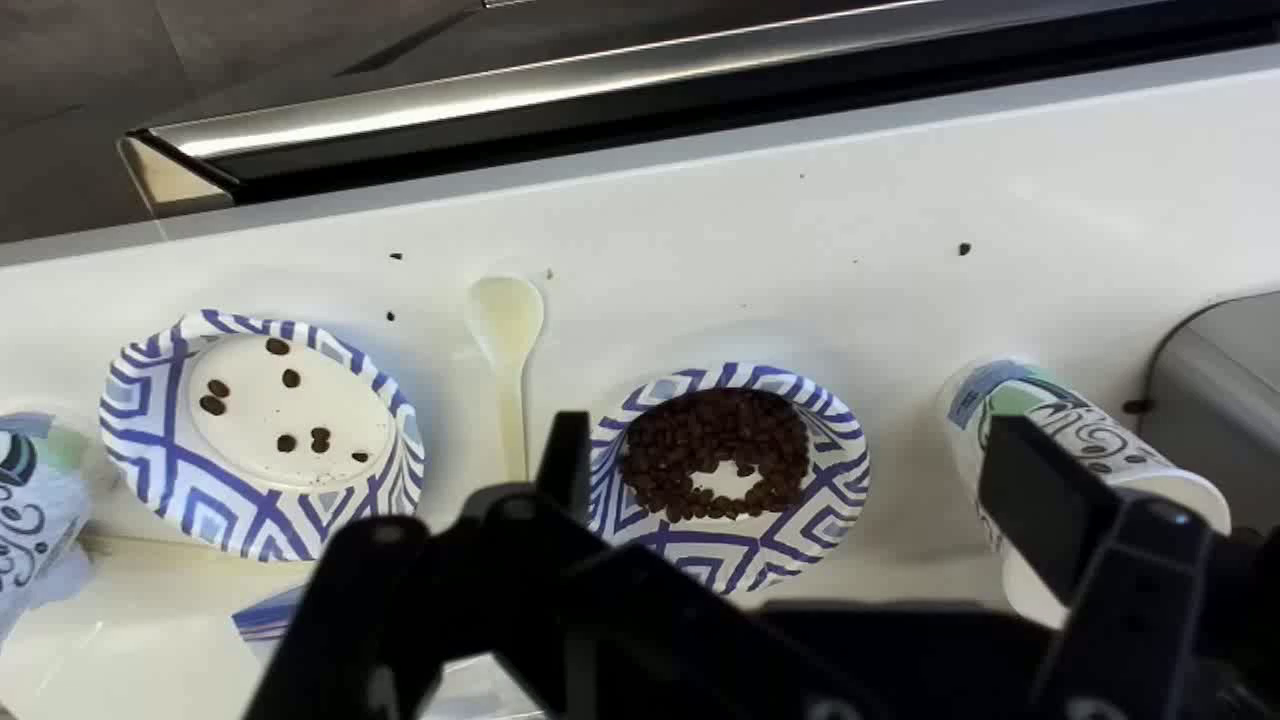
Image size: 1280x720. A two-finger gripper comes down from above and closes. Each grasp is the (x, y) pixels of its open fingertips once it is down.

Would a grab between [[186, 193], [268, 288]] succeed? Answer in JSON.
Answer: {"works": false, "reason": "misses"}

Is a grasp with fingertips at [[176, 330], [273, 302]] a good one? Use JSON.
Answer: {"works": false, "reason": "too_narrow"}

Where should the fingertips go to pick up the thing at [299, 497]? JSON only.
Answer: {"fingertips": [[360, 447], [449, 479]]}

